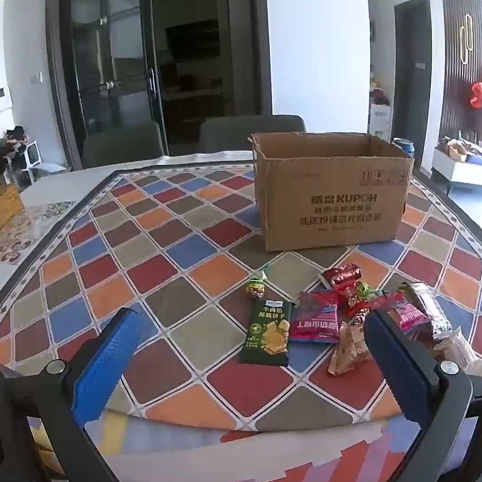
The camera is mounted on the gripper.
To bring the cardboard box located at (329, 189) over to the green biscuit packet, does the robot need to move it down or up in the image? Down.
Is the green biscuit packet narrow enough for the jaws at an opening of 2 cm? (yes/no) No.
